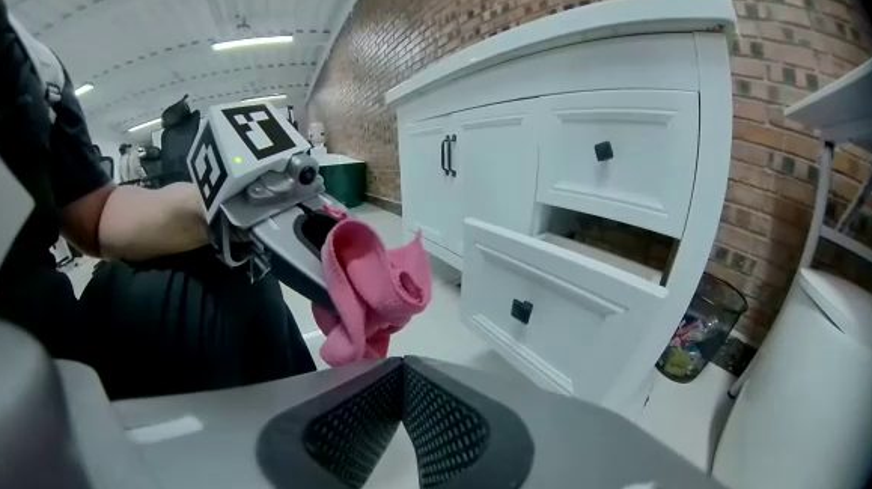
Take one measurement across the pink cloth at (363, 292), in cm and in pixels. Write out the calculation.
Real span ≈ 6.3 cm
Edge pixels: (327, 287), (428, 303)
Apparent span = √((428 - 327)² + (303 - 287)²) = 102 px
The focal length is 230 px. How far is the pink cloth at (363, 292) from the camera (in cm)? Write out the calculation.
Depth = focal length × real span / apparent span = 230 × 6.3 / 102 = 14.2 cm
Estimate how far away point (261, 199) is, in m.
0.15
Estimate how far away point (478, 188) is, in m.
0.61
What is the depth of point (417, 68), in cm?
136.6
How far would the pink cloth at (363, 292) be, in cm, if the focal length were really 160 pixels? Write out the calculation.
Depth = focal length × real span / apparent span = 160 × 6.3 / 102 = 9.9 cm
